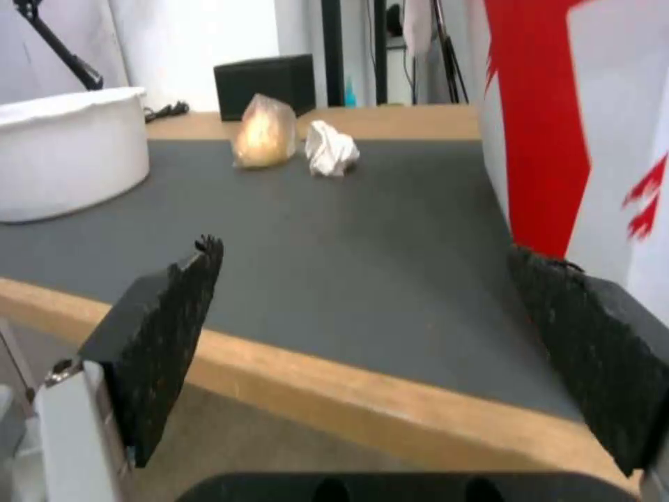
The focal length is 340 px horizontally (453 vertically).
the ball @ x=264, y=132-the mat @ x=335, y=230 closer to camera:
mat
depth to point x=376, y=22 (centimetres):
134.0
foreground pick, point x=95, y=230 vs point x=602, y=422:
point x=602, y=422
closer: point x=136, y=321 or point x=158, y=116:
point x=136, y=321
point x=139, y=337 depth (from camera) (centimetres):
7.6
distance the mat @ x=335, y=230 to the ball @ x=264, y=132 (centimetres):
20.8
